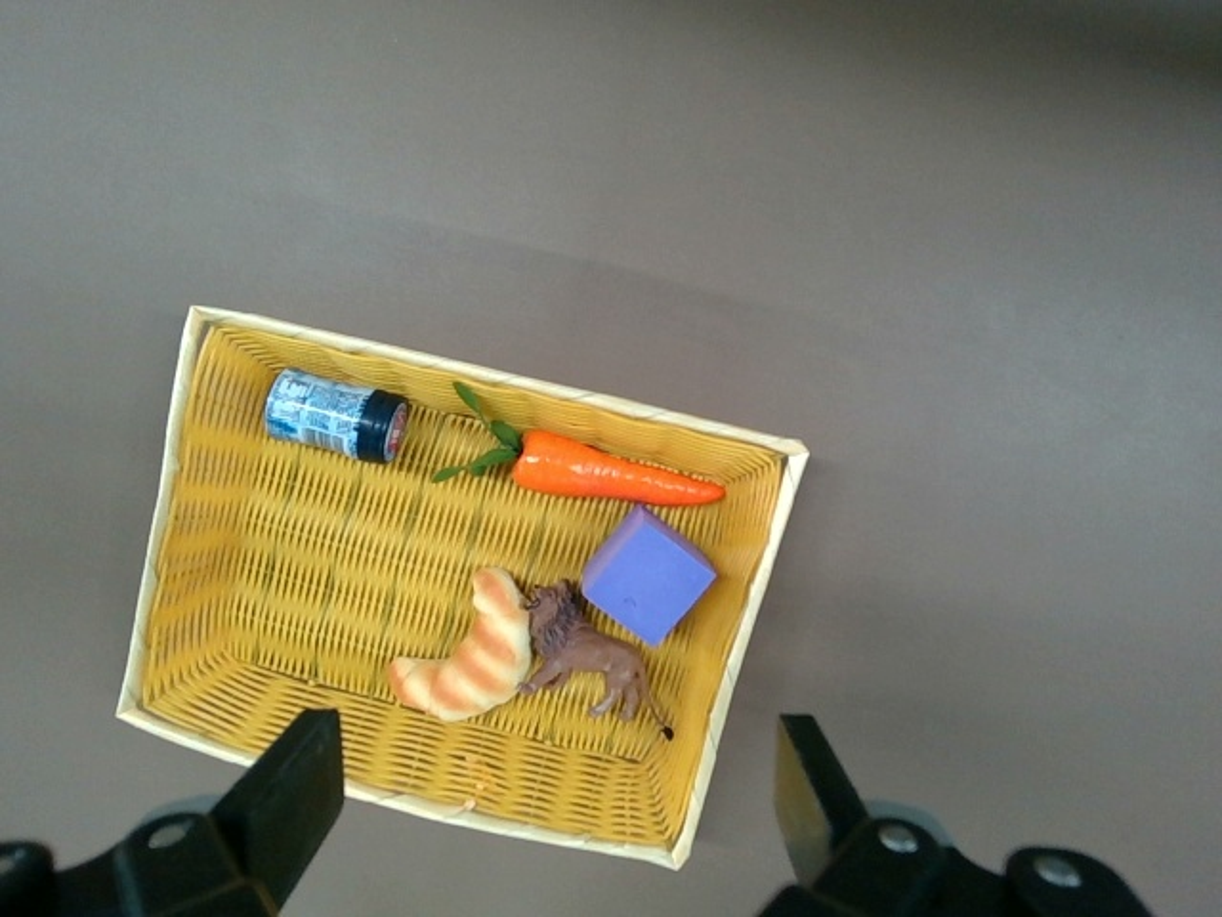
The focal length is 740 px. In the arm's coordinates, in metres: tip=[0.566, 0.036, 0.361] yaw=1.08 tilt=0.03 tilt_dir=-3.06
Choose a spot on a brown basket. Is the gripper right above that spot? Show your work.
Brown basket: pixel (302, 568)
Spot straight below the gripper: (603, 501)
Gap right in the image: about -0.215 m
Gap up in the image: about -0.047 m
Image right, in the arm's axes = (cos(yaw), sin(yaw)) = (cos(1.08), sin(1.08)) = (0.471, 0.882)
Image up, in the arm's axes = (-sin(yaw), cos(yaw)) = (-0.882, 0.471)
Move = gap right * image right + gap up * image up = -0.215 * (0.471, 0.882) + (-0.047) * (-0.882, 0.471) = (-0.060, -0.212) m
New position = tip + move = (0.566, 0.036) + (-0.060, -0.212) = (0.506, -0.176) m
Distance to move = sqrt((-0.060)^2 + (-0.212)^2) = 0.220 m
Lined up (within 0.02 m)? 0.220 >= 0.02, so no
